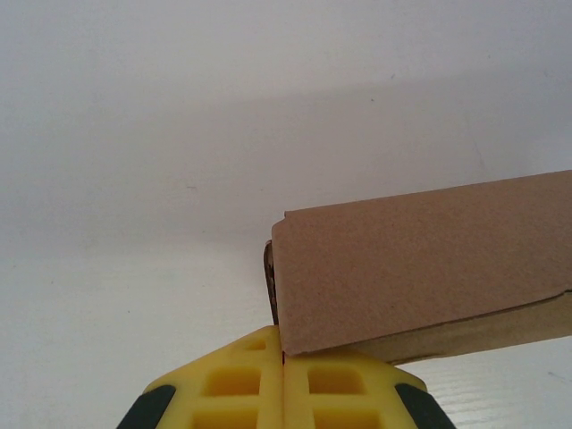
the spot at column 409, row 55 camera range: 20 cm
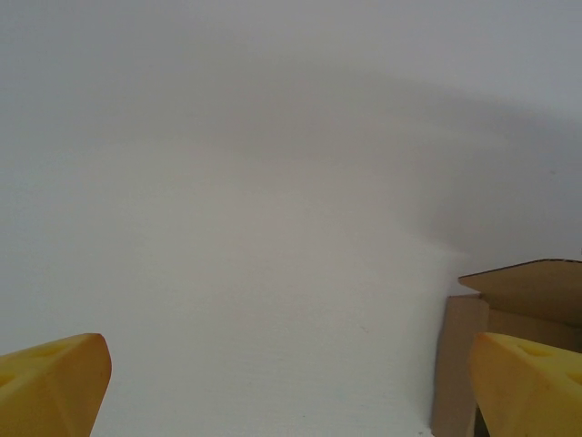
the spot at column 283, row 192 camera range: 28 cm
